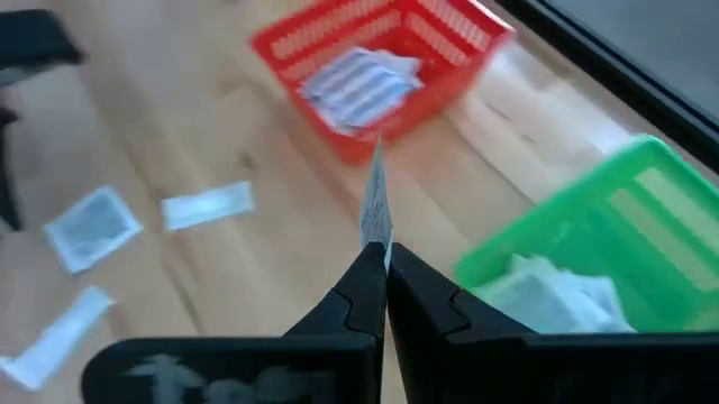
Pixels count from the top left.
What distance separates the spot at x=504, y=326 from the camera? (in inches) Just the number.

2.5

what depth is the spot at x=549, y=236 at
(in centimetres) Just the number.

24.4

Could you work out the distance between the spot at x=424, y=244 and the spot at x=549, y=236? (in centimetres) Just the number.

8.4

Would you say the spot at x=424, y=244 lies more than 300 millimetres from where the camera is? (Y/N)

N

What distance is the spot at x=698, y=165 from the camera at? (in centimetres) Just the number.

26.9

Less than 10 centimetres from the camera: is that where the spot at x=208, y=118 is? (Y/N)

N

